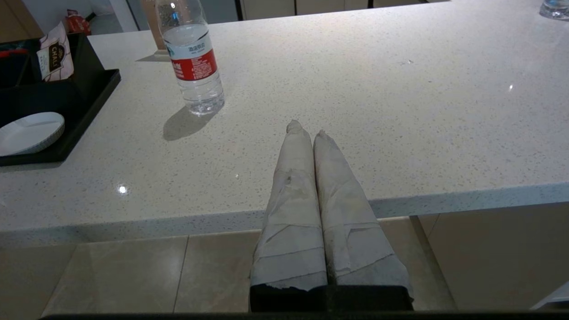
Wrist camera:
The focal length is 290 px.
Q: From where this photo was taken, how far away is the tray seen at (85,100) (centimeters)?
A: 48.2 centimeters
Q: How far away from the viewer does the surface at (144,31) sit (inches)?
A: 29.5 inches
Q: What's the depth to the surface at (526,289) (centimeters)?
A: 66.9 centimeters
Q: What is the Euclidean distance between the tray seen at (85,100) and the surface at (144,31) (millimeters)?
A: 355 millimeters
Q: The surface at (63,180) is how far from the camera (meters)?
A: 0.389 meters
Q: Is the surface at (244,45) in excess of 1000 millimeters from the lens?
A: no
